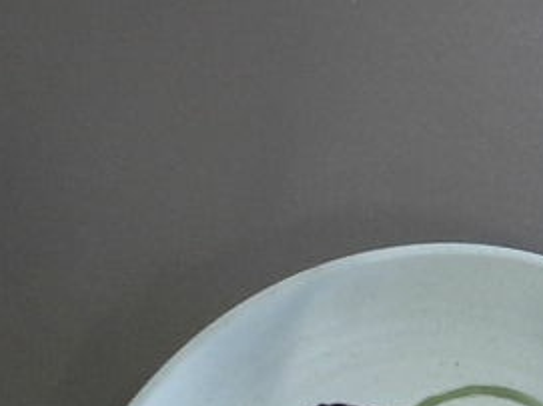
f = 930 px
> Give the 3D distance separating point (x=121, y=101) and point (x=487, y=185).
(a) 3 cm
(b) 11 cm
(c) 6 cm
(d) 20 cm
(b) 11 cm
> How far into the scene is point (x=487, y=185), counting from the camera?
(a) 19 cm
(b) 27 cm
(b) 27 cm
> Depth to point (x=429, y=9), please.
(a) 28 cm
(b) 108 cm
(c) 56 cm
(a) 28 cm
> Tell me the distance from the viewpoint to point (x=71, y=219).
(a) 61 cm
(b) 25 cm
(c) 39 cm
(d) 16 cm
(b) 25 cm
